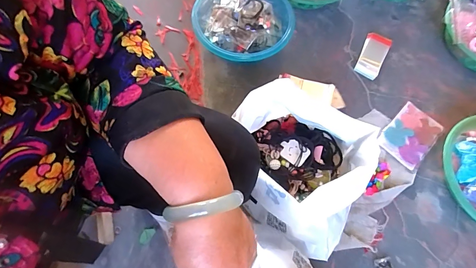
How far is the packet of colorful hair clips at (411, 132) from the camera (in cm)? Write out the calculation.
Opposite edges: (426, 114), (394, 158)
True span ≈ 11.8 cm
Span in pixels = √((426 - 394)² + (158 - 114)²) = 54 px
Focal length ≈ 300 px
Depth = focal length × true span / span in pixels = 300 × 11.8 / 54 = 65.6 cm
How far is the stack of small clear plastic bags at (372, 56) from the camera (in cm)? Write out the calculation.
Opposite edges: (381, 35), (363, 77)
True span ≈ 10.9 cm
Span in pixels = √((381 - 363)² + (77 - 35)²) = 46 px
Depth = focal length × true span / span in pixels = 300 × 10.9 / 46 = 71.1 cm
